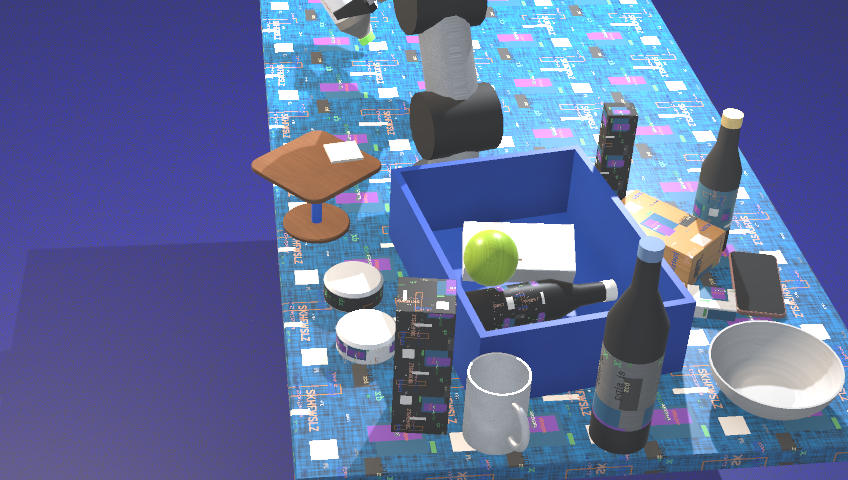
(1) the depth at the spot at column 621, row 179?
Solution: 2.06 m
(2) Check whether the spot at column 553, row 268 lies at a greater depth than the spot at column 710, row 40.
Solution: no
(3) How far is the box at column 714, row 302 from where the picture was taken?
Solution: 1.94 m
